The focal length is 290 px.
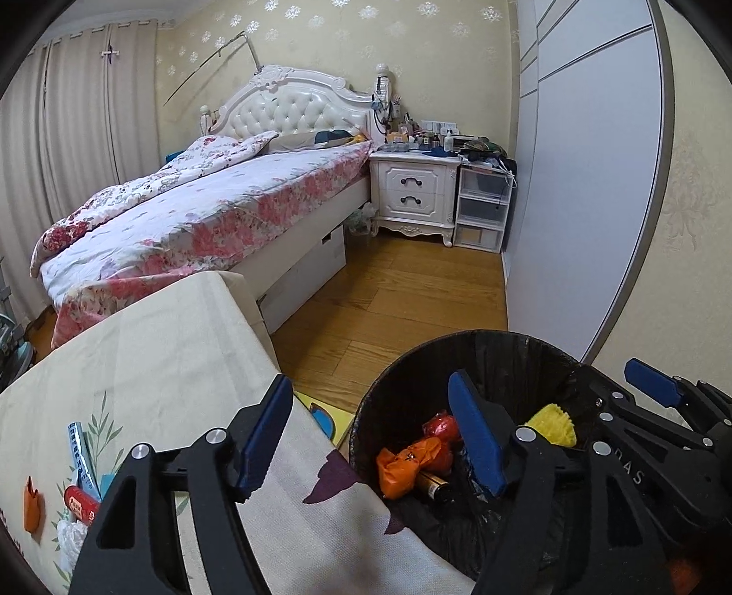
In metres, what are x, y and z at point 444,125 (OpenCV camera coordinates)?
(0.530, -1.184, 1.639)

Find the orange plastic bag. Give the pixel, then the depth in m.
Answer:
(403, 464), 0.238 m

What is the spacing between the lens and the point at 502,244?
5.402 ft

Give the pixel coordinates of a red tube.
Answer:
(81, 503)

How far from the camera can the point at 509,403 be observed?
0.29 meters

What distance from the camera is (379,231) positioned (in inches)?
74.13

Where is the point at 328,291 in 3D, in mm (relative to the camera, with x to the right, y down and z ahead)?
(-180, -28, 1369)

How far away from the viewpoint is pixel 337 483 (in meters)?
0.13

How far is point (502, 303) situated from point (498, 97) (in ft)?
4.57

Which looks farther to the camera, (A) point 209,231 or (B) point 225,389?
(A) point 209,231

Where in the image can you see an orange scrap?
(33, 506)

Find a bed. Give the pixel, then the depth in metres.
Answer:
(204,213), 0.654 metres

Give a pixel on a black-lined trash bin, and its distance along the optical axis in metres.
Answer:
(501, 341), 0.302 metres

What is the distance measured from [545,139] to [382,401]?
1.04 metres

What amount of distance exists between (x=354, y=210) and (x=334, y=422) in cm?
115.4

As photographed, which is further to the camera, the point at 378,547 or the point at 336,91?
the point at 336,91

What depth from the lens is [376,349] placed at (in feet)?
3.48

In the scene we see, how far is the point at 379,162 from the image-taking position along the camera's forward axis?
5.041 ft

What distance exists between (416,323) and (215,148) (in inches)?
80.79

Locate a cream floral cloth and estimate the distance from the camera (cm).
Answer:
(158, 357), 20.5 cm

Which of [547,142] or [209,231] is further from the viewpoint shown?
[547,142]

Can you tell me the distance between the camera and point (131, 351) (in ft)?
0.69

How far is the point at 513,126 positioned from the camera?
56.82 inches
